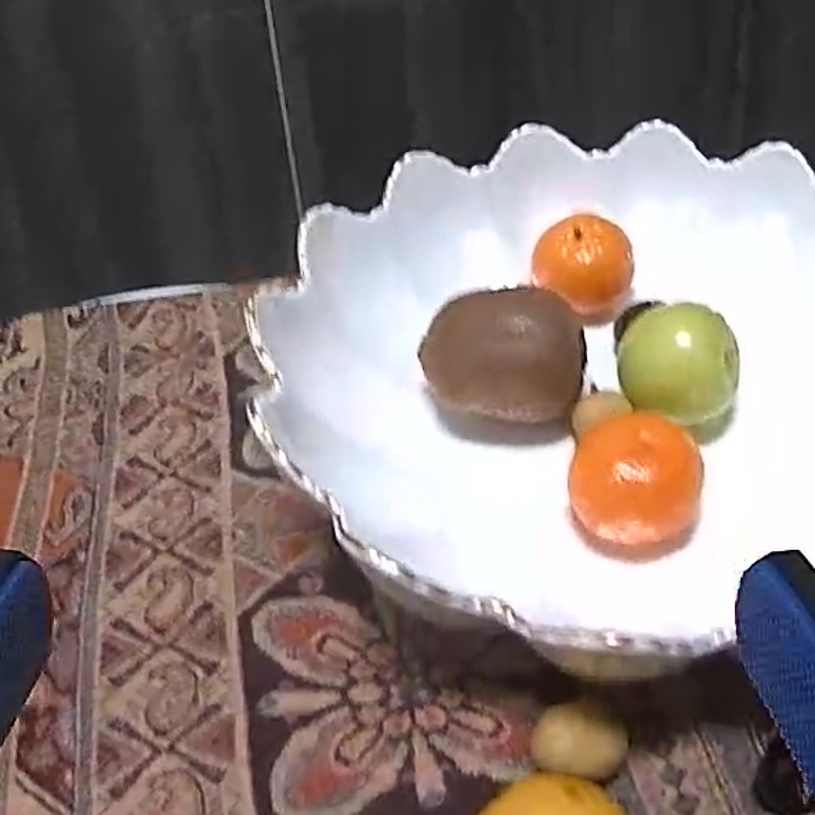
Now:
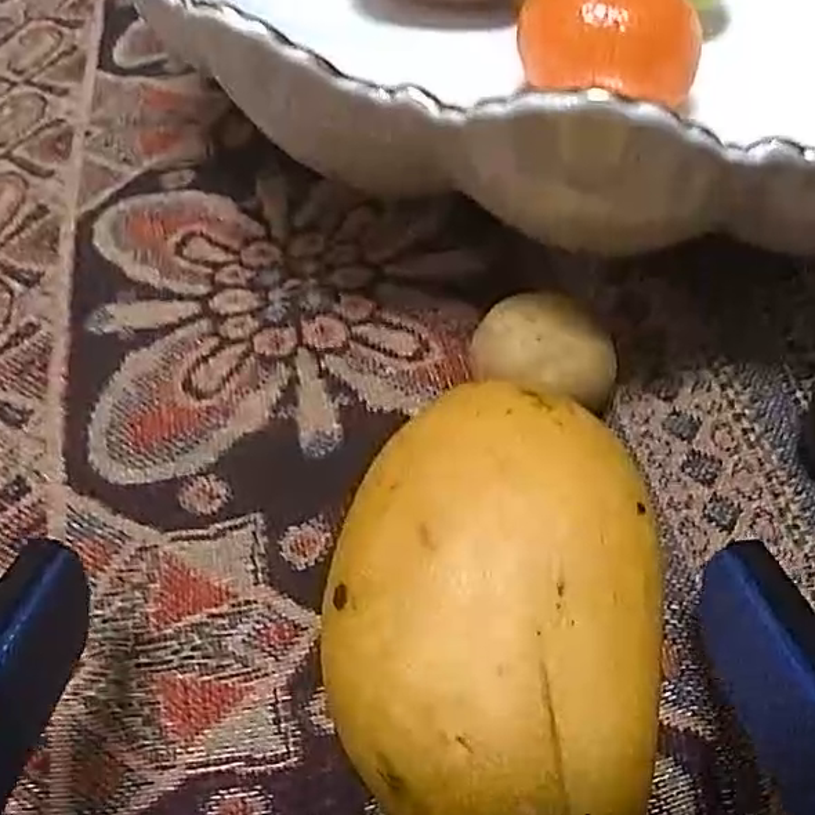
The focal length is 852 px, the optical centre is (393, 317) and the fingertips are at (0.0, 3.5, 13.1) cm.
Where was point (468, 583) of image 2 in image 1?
out of view
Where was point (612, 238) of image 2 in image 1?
[629, 678]
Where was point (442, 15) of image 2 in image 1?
[510, 432]
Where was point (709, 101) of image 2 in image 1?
[714, 505]
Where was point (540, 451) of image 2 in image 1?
out of view
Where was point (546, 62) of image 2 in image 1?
[588, 512]
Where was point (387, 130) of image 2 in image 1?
[478, 620]
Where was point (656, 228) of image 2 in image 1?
[655, 674]
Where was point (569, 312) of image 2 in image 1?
[597, 715]
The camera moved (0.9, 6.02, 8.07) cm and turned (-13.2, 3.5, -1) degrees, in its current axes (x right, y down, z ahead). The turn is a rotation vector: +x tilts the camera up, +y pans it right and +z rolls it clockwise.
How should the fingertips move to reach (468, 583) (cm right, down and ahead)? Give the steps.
In image 1: out of view, so can't triangulate
Estimated depth ≈ 10.4 cm
Right of the camera ≈ 1.0 cm
Down from the camera ≈ 3.4 cm
From the fingertips = (right, down, depth) - fingertips = (1.0, 3.4, 10.4) - (0.0, 3.5, 13.1) = (1.0, -0.1, -2.7) cm
Between the fingers? maybe
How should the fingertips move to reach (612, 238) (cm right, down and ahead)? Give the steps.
In image 1: (629, 678)
Lens distortion: too large to triangulate
Estimated depth ≈ 14.4 cm
Right of the camera = (x - centre x) * depth / focal length = (612 - 393) * 14.4 / 852 = 3.7 cm
Down from the camera = (y - centre y) * depth / focal length = (238 - 317) * 14.4 / 852 = -1.3 cm
From the fingertips = (right, down, depth) - fingertips = (3.7, -1.3, 14.4) - (0.0, 3.5, 13.1) = (3.7, -4.8, 1.3) cm
Between the fingers? no
